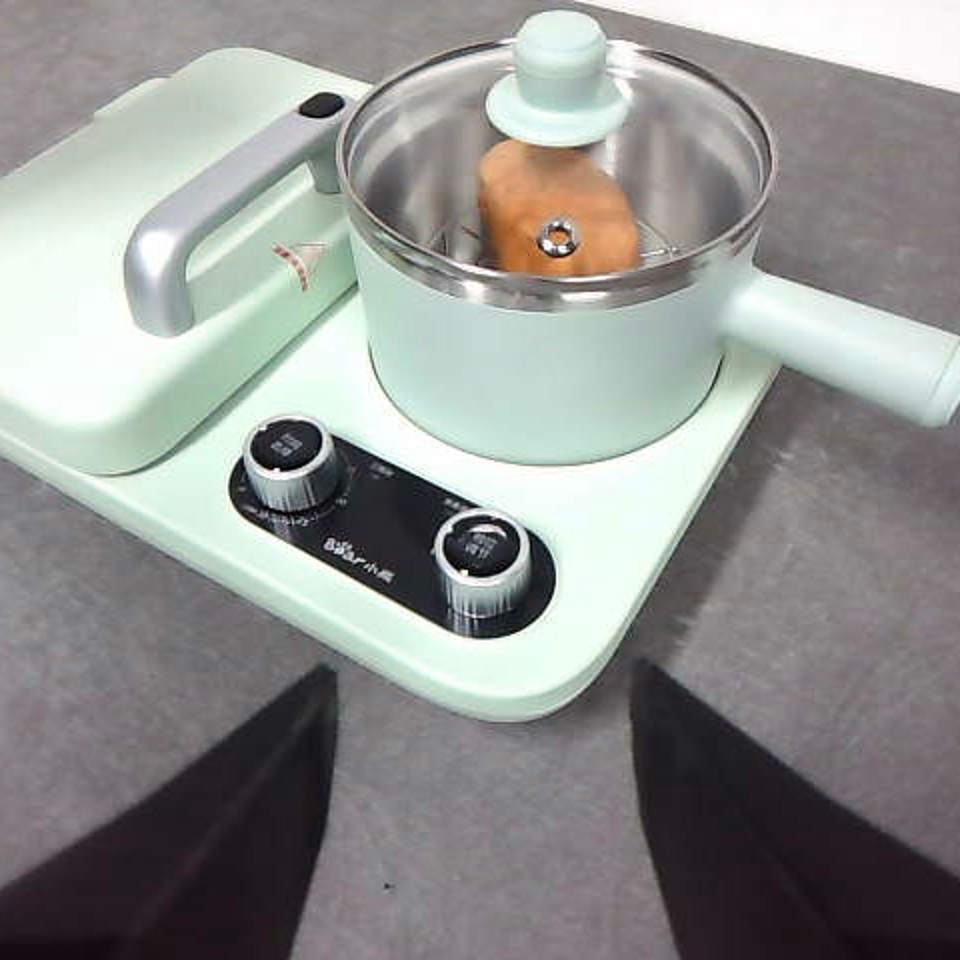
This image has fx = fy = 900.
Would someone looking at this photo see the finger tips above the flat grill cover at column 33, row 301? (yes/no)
No.
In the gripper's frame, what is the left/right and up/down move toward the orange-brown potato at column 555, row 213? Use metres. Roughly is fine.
You'd move 0.03 m right and 0.04 m up.
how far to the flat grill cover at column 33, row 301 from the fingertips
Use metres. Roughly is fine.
0.32 m, roughly.
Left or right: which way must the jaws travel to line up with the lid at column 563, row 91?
I'd say right.
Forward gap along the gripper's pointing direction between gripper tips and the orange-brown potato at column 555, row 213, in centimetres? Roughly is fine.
23 cm more.
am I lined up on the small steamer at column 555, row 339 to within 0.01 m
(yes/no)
no
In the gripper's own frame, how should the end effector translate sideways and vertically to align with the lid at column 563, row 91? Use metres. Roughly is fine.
Move the gripper 0.03 m right and 0.08 m up.
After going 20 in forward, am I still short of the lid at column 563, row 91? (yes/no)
no
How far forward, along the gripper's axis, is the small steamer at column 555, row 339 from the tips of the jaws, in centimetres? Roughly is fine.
19 cm.
